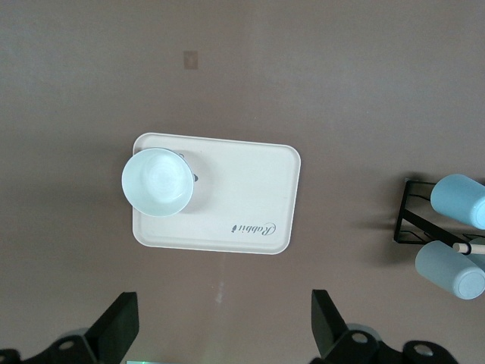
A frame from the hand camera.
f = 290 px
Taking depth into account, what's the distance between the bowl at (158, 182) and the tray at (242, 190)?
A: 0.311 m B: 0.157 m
B

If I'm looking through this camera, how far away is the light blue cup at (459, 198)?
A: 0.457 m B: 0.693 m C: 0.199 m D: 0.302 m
A

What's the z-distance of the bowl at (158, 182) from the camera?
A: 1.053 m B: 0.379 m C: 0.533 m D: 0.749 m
C

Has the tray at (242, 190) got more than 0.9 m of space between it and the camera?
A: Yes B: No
B

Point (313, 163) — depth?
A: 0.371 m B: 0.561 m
B

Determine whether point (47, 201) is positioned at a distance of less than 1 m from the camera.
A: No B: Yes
B

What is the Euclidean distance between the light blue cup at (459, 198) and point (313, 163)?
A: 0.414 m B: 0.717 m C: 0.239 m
C

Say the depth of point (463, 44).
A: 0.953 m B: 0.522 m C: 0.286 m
B

